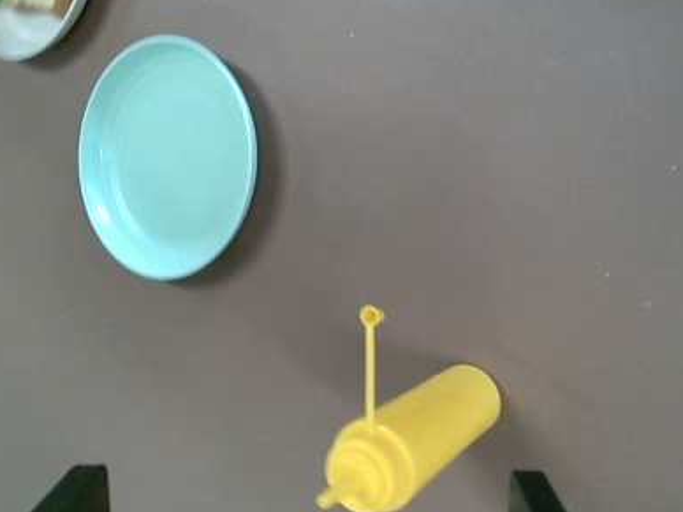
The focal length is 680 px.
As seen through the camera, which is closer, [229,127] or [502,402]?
[502,402]

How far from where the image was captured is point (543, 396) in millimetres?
433

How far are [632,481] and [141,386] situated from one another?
1.377 ft

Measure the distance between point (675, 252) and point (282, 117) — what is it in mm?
294

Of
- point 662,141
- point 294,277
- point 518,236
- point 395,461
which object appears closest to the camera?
point 395,461

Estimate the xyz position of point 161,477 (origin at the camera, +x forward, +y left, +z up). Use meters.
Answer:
(0.623, 0.163, -0.200)

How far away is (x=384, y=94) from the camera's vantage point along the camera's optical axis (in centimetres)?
47.7

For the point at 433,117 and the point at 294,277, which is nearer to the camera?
the point at 433,117

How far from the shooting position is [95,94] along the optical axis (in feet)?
1.950

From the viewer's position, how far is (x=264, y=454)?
21.93 inches

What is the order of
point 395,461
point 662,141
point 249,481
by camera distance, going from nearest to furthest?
point 395,461 → point 662,141 → point 249,481

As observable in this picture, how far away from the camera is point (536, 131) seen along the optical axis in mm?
423

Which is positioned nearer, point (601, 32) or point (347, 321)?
point (601, 32)

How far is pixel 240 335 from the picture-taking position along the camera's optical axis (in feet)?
1.843

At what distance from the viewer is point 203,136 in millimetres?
560

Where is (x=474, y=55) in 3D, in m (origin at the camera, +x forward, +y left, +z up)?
(0.440, -0.087, 0.132)

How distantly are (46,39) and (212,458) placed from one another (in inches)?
16.32

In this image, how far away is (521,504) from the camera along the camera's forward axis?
0.134 meters

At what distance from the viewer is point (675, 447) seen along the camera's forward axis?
391 mm

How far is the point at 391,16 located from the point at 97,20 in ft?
1.007

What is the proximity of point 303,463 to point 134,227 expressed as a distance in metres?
0.252

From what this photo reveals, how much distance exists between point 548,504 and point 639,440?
0.312 meters

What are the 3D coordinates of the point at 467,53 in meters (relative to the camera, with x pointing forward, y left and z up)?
(0.443, -0.083, 0.134)
